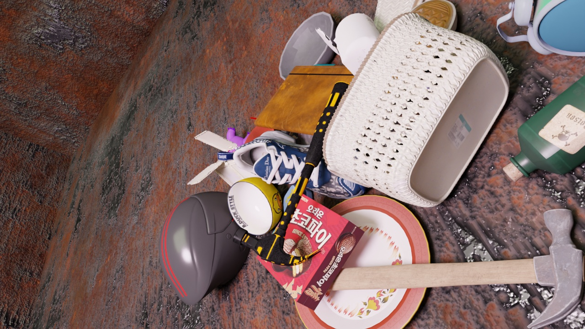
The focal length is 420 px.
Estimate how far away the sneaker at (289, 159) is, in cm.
72.2
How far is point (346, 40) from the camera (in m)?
0.719
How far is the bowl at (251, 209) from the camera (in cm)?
84.9
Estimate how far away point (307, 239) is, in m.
0.636
